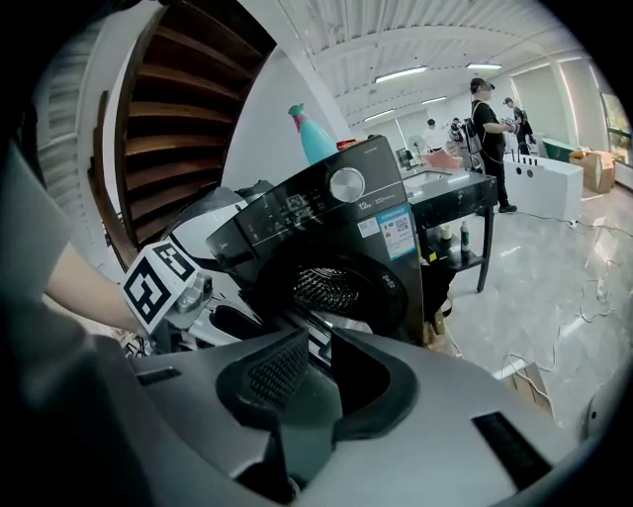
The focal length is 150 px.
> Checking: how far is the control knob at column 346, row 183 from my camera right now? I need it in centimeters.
Around 25.1 cm.
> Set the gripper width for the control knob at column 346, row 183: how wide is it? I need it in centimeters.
The control knob at column 346, row 183: about 6.4 cm.
